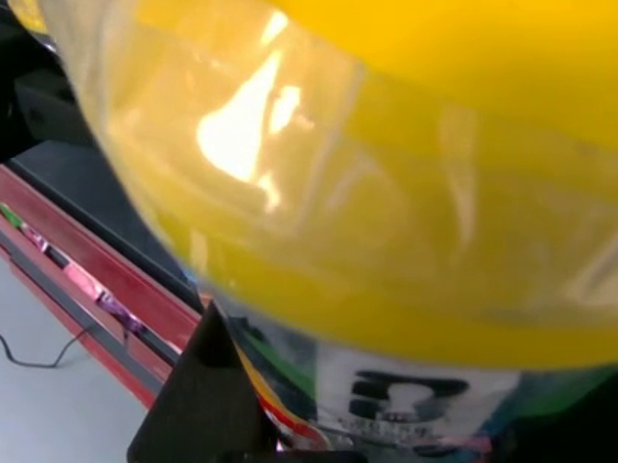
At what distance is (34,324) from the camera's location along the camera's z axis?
144.7 cm

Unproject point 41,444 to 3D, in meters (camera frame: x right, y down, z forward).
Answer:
(-0.656, 0.523, 1.249)

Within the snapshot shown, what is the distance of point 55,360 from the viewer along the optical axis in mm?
1367

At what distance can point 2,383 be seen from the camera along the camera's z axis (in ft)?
4.488

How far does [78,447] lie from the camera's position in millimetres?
1224

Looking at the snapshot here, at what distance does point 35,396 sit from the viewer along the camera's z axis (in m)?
1.324

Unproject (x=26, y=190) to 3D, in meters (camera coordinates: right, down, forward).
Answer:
(-0.244, -0.035, 0.444)

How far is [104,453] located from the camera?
120.4cm

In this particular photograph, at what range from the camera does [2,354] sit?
1.418 meters

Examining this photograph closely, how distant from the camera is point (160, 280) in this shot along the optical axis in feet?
1.132

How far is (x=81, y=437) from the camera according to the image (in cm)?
123.6
